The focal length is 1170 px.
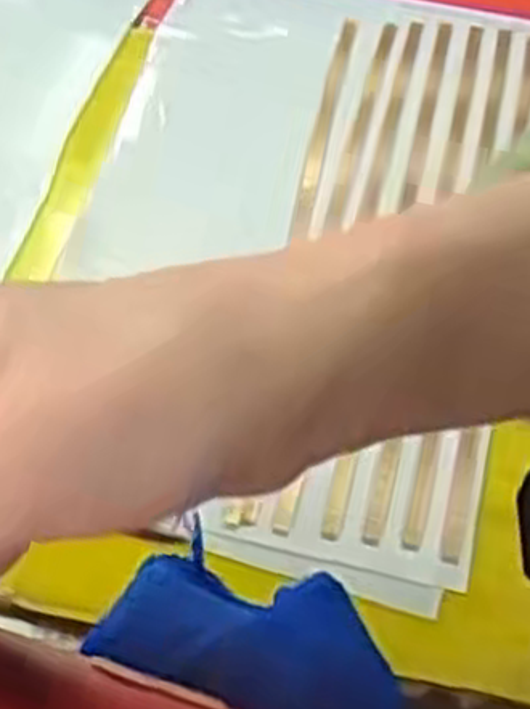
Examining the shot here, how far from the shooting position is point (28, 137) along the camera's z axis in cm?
44.9

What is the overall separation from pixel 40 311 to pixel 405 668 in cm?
18.2

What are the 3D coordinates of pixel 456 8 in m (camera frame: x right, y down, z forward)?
(0.080, -0.145, 0.493)

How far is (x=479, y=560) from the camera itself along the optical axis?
1.191ft

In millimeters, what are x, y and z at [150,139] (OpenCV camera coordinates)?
(-44, -82, 441)

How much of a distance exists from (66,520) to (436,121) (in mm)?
311

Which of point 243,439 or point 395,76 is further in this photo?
point 395,76

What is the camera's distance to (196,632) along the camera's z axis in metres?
0.308

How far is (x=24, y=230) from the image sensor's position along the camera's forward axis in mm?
430

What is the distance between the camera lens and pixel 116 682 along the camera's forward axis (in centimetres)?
24.6

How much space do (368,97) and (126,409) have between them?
29.6cm

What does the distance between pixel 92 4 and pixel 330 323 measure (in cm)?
32.3

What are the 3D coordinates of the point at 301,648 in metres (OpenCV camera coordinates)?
(0.009, 0.076, 0.310)

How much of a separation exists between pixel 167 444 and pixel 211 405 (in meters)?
0.010

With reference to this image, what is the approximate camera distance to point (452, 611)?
355 millimetres

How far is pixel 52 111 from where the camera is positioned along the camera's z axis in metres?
0.454

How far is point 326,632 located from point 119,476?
0.425ft

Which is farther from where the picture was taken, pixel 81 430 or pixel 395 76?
pixel 395 76

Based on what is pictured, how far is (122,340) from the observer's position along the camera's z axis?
0.688 ft

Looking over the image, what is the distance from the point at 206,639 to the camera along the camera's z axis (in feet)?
1.008

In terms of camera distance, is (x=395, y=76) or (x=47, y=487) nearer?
(x=47, y=487)
